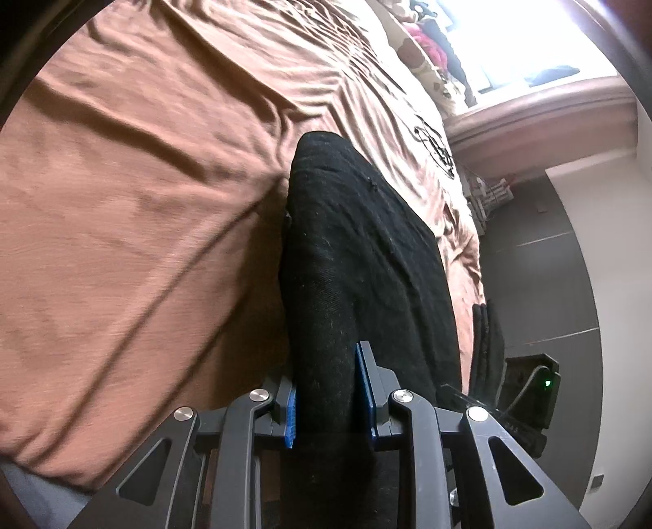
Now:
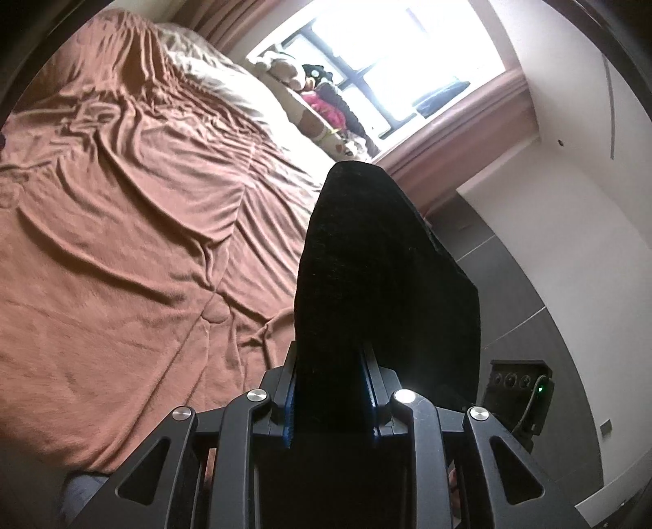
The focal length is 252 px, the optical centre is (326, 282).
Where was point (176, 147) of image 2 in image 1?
[260, 13]
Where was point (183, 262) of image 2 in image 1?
[244, 124]
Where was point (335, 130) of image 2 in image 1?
[435, 68]
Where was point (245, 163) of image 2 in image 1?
[344, 56]
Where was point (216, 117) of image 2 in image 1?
[311, 9]
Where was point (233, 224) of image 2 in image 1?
[325, 106]
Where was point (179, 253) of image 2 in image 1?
[241, 111]
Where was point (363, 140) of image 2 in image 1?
[462, 87]
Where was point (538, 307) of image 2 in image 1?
[590, 324]
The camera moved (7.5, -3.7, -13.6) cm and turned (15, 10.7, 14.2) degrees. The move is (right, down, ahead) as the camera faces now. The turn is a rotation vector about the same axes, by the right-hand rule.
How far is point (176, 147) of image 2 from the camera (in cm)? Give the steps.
In image 1: (260, 13)
Lens distortion: too large to triangulate
Depth ≈ 42.3 cm
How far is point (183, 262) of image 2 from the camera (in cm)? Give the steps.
In image 1: (244, 124)
Lens distortion: too large to triangulate
Depth ≈ 33.0 cm
